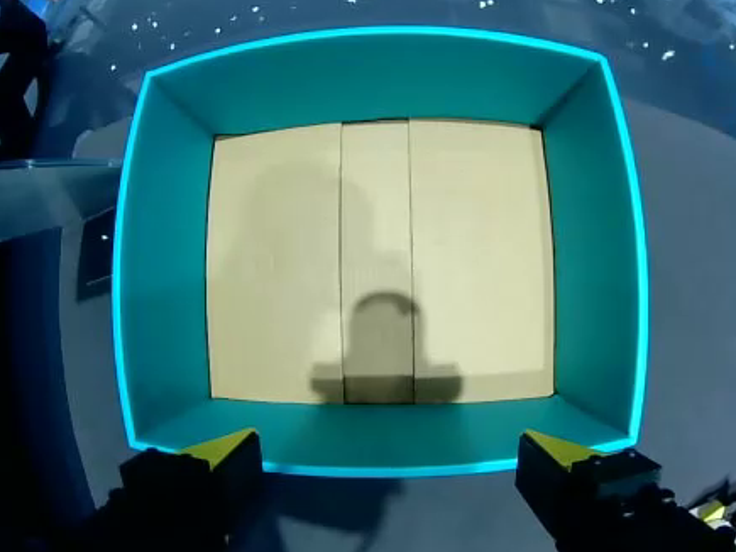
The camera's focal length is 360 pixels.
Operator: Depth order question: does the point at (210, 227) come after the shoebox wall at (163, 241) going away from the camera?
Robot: yes
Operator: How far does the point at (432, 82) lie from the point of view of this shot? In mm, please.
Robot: around 273 mm
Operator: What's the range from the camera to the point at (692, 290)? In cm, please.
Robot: around 31.1 cm
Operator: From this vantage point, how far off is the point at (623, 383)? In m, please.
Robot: around 0.198 m
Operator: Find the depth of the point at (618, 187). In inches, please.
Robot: around 8.1 in
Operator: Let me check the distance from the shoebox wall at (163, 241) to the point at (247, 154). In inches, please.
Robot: around 5.3 in
